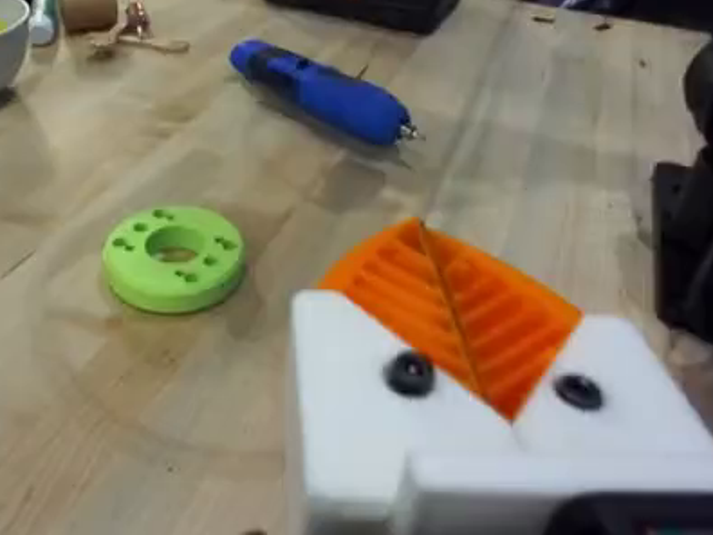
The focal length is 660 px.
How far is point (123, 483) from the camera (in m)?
0.306
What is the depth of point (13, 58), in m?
0.586
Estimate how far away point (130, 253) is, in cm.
40.5
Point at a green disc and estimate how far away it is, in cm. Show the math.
Position in the image: (172, 252)
Opposite edges: (103, 260), (242, 260)
Size in pixels = 242 - 103 = 139 px
True size ≈ 8.5 cm
Depth = focal length · true size / size in pixels = 660 · 8.5 / 139 = 40.4 cm
